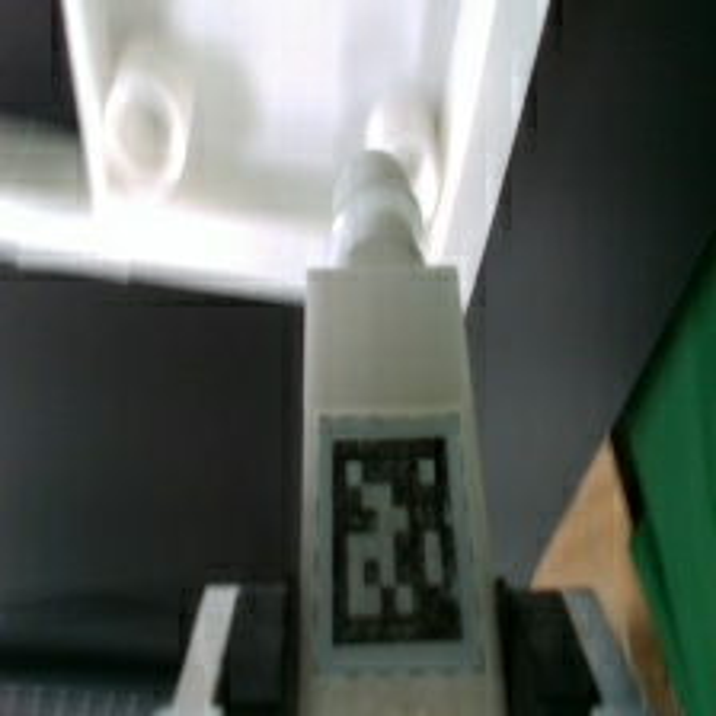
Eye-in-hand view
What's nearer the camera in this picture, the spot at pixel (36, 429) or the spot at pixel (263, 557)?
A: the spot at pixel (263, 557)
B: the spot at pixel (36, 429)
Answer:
B
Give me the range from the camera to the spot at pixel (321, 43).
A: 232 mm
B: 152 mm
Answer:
A
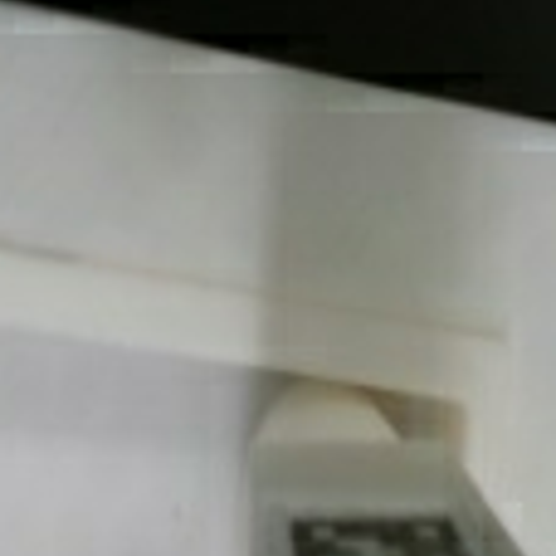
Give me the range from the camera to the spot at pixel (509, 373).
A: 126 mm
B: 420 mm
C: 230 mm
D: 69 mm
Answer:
A
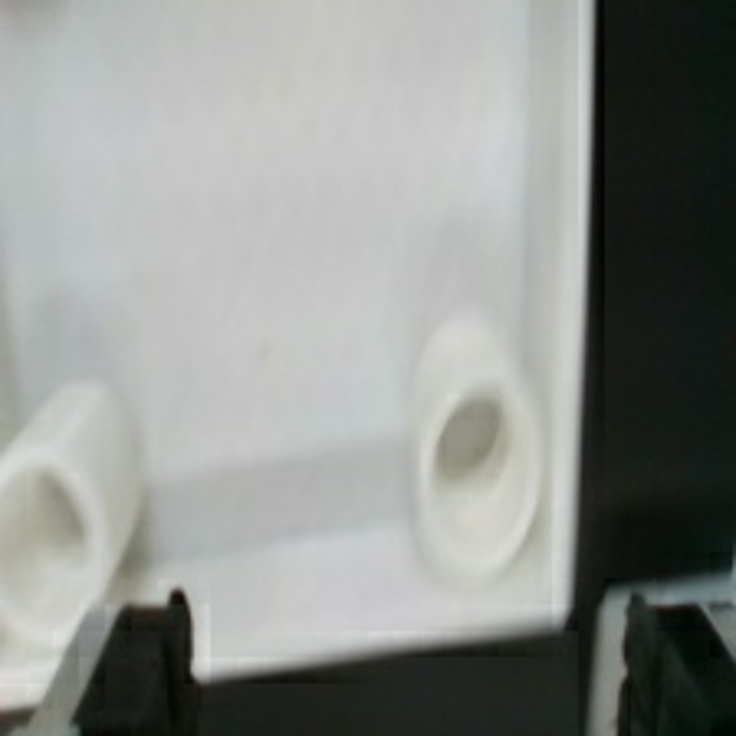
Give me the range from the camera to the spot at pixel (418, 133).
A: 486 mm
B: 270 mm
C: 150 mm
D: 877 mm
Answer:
C
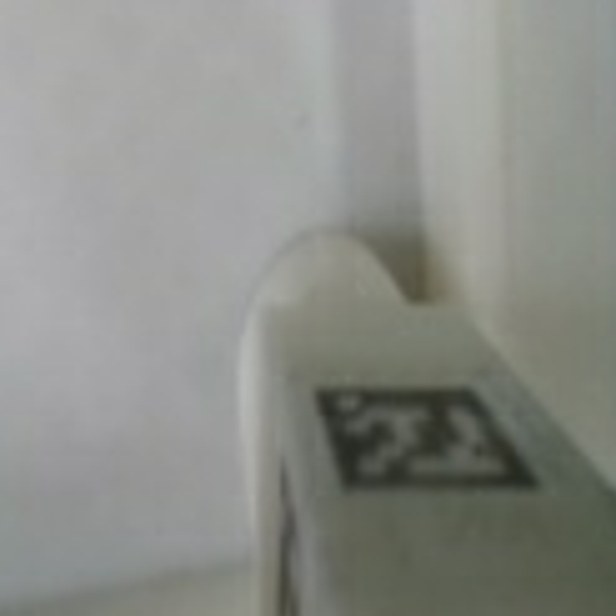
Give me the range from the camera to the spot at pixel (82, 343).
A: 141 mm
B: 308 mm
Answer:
A
